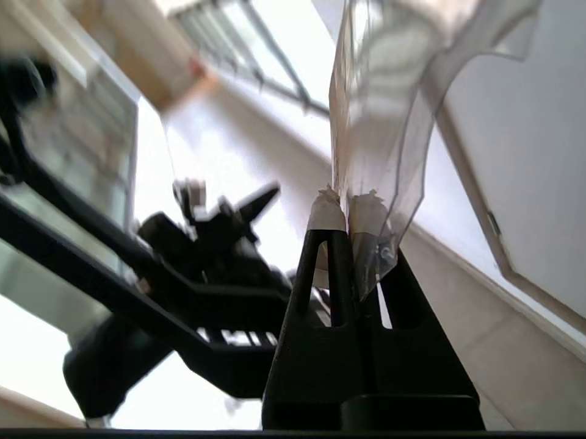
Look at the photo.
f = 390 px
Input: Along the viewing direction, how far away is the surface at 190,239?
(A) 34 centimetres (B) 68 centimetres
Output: B
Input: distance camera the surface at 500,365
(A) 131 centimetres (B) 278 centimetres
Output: A
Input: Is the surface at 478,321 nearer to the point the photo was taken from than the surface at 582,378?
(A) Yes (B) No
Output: B
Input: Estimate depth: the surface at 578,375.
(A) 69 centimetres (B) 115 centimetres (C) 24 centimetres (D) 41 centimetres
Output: B
